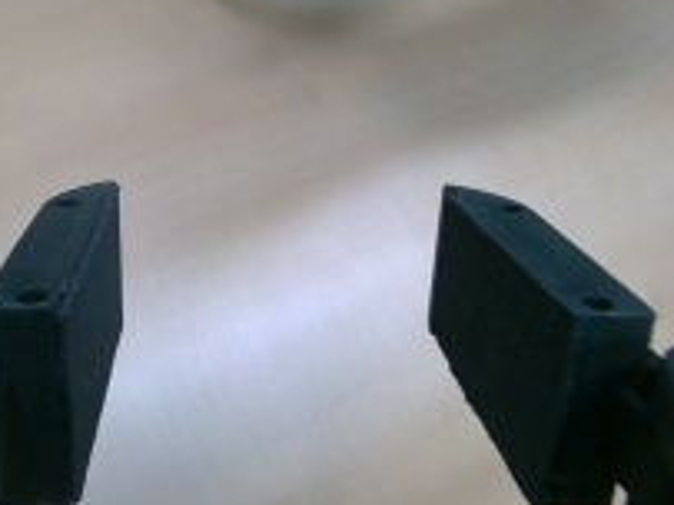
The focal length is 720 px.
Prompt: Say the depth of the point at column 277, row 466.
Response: I'd say 151 millimetres.

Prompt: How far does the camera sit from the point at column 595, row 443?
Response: It's 81 millimetres away.

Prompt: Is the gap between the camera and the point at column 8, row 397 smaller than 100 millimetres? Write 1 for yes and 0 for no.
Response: 1

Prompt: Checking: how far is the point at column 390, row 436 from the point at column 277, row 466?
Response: My estimate is 26 millimetres.

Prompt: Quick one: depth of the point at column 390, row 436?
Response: It's about 161 millimetres away.

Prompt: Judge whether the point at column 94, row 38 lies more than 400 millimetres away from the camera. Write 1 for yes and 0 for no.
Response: 0

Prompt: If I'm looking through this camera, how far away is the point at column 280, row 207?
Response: That's 193 millimetres.

